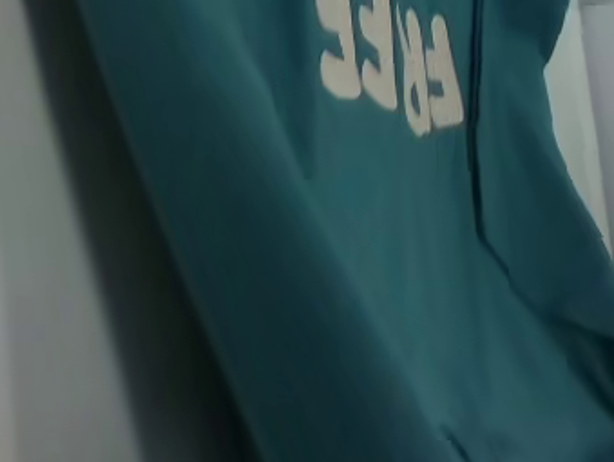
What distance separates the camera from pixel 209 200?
20.8cm

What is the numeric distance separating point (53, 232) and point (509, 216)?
34.4cm

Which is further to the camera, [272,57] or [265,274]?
[272,57]

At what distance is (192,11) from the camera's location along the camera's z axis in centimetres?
20.5

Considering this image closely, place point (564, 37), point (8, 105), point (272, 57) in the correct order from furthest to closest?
point (564, 37)
point (272, 57)
point (8, 105)

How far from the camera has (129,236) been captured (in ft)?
0.713

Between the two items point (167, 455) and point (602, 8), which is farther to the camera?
point (602, 8)

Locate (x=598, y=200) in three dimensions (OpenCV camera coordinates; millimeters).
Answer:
(223, -24, 859)

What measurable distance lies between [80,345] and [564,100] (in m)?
0.619

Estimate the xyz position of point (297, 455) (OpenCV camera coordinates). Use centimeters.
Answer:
(-0.2, 4.4, 22.0)

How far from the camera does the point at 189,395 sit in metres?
0.232

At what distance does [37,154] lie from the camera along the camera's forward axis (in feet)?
0.630

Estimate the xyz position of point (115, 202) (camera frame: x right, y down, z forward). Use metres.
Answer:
(-0.037, -0.006, 0.214)

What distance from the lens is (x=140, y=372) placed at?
0.216m

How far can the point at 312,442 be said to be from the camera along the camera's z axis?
21.9 cm

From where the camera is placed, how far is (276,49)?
0.938ft

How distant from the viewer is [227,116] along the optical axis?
0.679 feet

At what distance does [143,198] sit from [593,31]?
0.746 m

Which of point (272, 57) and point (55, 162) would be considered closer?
point (55, 162)

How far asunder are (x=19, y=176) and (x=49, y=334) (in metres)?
0.028

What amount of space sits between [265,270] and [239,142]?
0.99 inches

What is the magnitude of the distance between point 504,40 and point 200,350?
0.348 meters

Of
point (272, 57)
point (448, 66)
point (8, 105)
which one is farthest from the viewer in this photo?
point (448, 66)
